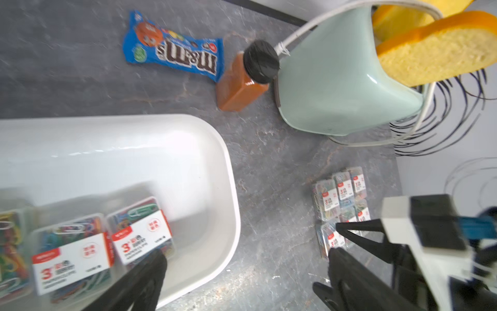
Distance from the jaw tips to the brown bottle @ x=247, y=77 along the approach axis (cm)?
~15.8 centimetres.
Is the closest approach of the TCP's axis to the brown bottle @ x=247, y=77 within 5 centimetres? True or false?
False.
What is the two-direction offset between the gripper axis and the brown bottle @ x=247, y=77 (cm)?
Right: 0.1 centimetres, then up: 7.5 centimetres.
